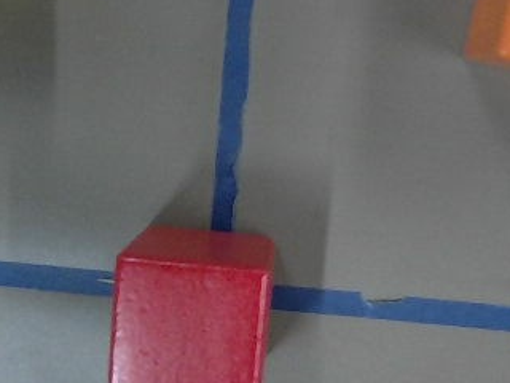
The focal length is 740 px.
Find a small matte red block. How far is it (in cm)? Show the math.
Pixel: (190, 308)
Endpoints: (113, 313), (269, 327)
Span in the image = √((269 − 113)² + (327 − 313)²) = 157 px
Actual span ≈ 4.9 cm
Distance = focal length × actual span / span in the image = 740 × 4.9 / 157 = 23.1 cm
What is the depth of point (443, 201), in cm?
27.9
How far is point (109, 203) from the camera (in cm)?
28.2
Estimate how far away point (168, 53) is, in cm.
27.5
